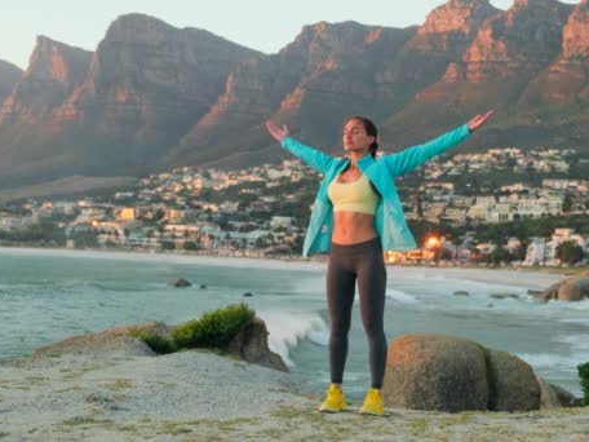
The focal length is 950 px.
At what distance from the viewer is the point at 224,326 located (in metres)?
14.2

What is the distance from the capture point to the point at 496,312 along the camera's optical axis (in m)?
37.0

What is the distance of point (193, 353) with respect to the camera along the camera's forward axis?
11885 millimetres

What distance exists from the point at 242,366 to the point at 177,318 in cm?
2240

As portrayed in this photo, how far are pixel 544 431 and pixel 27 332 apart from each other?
924 inches

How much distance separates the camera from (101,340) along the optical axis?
13.6m

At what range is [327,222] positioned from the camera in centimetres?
759

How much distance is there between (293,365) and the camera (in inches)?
729

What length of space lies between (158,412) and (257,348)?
737 centimetres

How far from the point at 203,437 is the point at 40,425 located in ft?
4.41

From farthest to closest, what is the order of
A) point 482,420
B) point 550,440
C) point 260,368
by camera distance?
point 260,368, point 482,420, point 550,440

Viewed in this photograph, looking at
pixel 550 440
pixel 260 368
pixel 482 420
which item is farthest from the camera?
pixel 260 368

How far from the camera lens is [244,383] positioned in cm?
964

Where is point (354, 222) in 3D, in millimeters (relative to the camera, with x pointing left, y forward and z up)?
(-464, 7290, -15)

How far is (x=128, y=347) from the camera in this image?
516 inches

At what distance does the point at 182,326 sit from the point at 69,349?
1895 millimetres

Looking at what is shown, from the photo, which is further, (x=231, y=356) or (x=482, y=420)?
(x=231, y=356)

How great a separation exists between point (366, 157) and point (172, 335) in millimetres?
7508

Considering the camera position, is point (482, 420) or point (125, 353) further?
point (125, 353)

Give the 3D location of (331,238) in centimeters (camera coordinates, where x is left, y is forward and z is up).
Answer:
(-29, 749, -14)

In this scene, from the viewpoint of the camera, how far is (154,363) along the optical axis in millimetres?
10887

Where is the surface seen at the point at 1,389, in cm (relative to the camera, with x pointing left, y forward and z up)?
(262, 854, -151)
